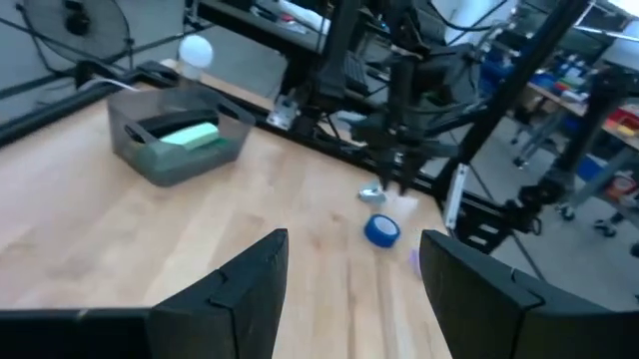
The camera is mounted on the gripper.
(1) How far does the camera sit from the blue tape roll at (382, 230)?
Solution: 0.551 metres
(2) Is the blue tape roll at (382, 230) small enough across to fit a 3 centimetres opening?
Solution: No
